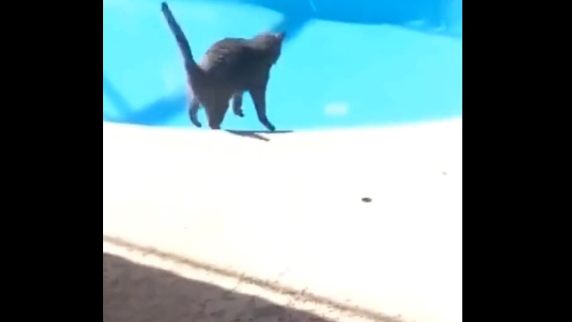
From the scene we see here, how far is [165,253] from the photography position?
2494 mm

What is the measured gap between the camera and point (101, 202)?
1.14 meters

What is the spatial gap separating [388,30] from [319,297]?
13.1ft

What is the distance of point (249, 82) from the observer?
444 centimetres

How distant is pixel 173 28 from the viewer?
415 cm

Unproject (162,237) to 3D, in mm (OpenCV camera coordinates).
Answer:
(-266, 164, 2581)

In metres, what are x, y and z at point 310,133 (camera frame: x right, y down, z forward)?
(0.07, -0.08, 3.51)

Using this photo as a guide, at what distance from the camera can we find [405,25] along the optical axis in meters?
6.16

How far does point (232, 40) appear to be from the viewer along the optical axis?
14.5ft

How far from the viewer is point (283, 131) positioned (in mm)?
3832

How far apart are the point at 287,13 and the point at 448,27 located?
88 cm

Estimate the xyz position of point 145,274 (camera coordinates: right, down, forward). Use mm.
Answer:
(-277, 223, 2378)

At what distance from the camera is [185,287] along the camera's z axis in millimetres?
2327

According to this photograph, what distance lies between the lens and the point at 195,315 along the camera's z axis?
2.20 m
